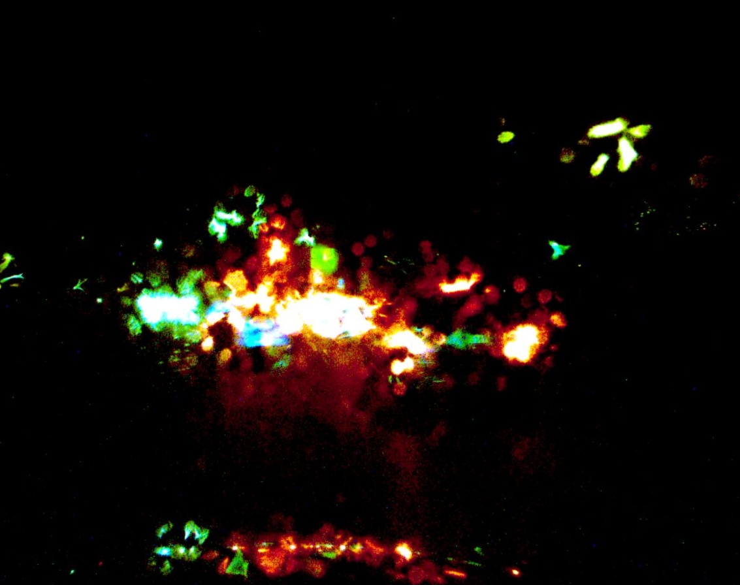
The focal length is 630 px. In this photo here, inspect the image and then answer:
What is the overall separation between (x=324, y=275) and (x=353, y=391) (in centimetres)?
5215

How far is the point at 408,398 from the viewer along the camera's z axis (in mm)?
8395

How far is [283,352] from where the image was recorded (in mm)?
14398

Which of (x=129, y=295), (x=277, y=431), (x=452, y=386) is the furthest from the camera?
(x=129, y=295)

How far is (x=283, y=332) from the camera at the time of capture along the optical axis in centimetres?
1440

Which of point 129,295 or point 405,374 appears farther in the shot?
point 129,295

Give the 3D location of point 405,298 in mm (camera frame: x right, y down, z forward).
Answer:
(452, 69, 8440)

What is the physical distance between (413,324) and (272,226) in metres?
54.2

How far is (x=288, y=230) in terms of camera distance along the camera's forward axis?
202 ft

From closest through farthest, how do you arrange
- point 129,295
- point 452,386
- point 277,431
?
1. point 277,431
2. point 452,386
3. point 129,295

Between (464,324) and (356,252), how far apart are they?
177 ft

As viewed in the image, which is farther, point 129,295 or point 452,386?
point 129,295

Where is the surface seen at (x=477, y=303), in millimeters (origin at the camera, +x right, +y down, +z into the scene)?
(1348, 138, 8470)

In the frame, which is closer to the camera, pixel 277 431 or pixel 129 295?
pixel 277 431

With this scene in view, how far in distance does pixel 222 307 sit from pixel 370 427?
20485 millimetres

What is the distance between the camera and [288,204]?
201 ft

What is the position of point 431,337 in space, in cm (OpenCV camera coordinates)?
(77, 58, 841)

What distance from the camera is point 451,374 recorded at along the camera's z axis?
27.5 ft

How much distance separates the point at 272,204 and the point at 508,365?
178ft

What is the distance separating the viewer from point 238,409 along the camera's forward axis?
8.40m

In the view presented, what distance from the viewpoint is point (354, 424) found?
25.7 feet

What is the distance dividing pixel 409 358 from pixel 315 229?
178ft

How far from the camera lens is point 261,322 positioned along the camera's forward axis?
14335mm
